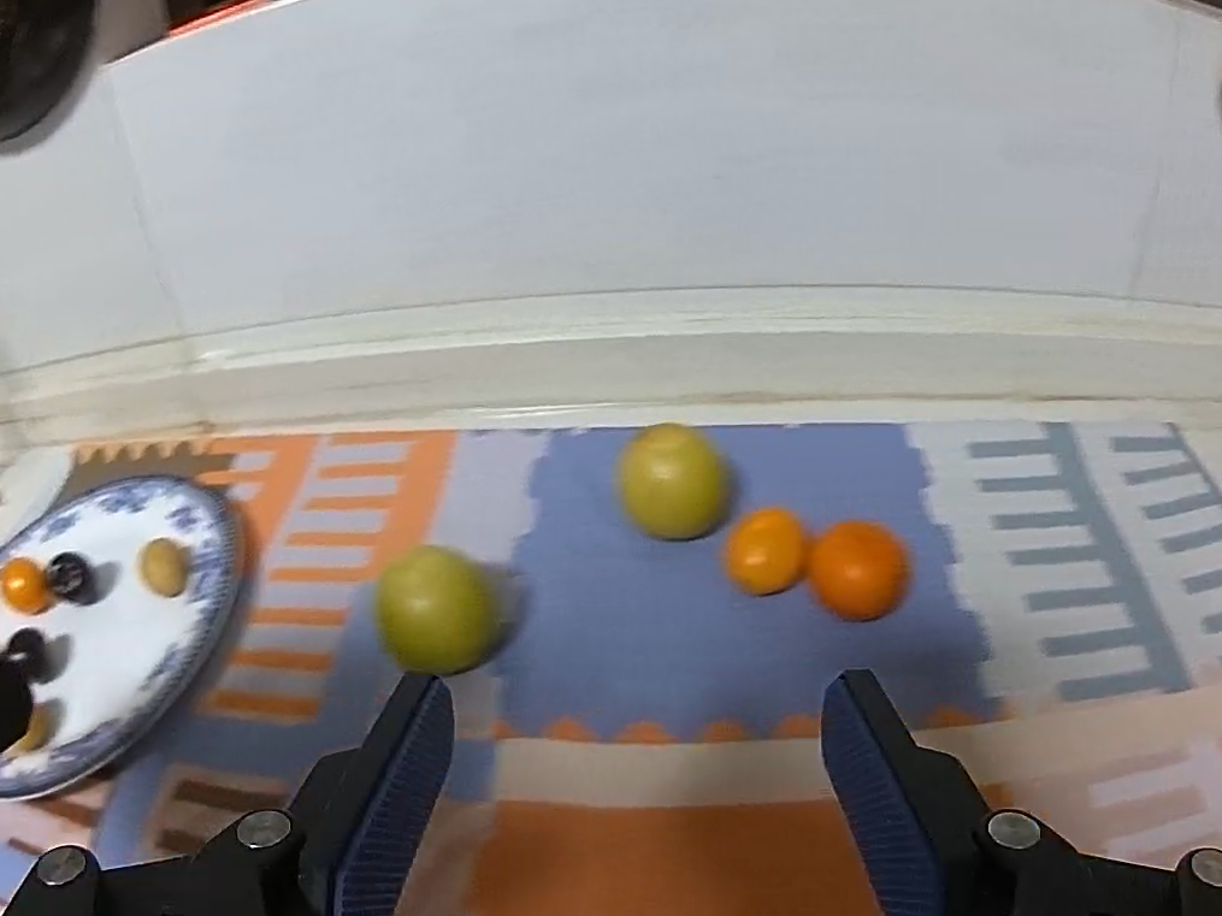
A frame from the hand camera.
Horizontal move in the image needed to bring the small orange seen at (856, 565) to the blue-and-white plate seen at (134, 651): left.
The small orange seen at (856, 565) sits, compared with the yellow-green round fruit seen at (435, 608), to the right in the photo.
